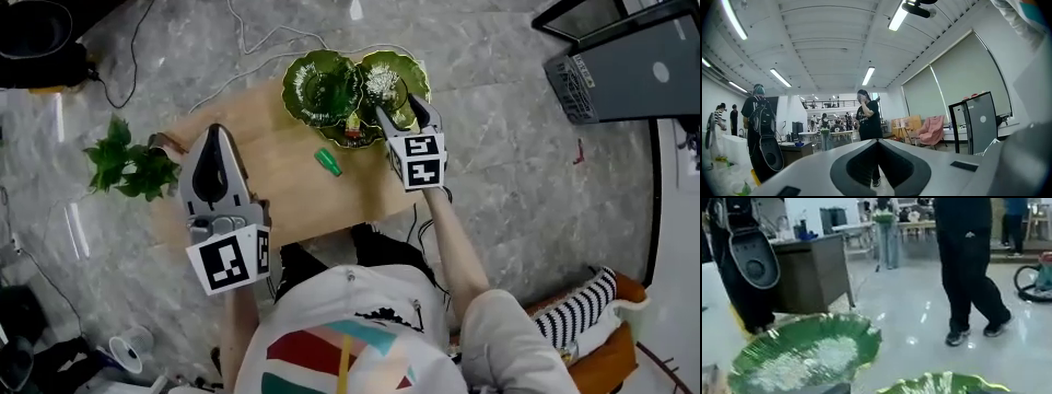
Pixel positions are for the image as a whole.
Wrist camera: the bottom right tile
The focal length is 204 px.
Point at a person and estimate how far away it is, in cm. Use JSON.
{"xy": [963, 209], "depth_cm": 103.5}
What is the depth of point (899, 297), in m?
2.247
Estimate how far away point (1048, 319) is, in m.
1.505
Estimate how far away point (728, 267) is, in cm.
118.2
